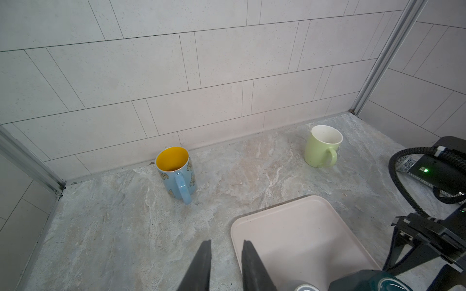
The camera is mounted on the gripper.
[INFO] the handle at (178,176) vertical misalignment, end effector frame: Down by 123 mm
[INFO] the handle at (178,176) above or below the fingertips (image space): Above
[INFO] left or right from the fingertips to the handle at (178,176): Left
